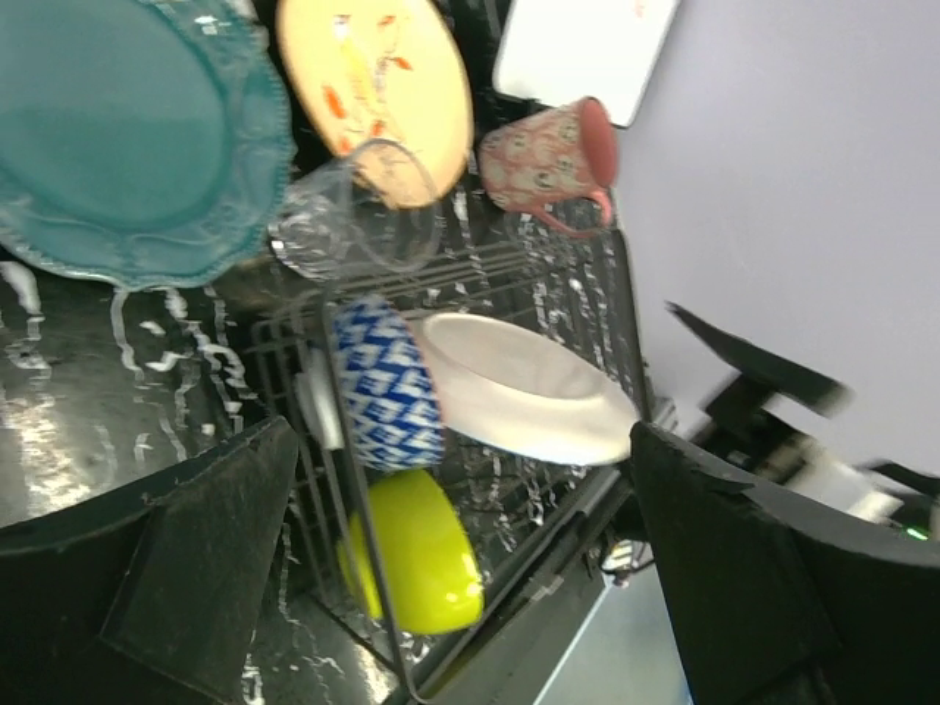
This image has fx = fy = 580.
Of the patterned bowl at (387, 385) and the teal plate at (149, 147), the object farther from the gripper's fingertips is the teal plate.
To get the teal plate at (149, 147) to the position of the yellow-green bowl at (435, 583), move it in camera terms 167 mm to the right, 254 mm down and 3 mm forward.
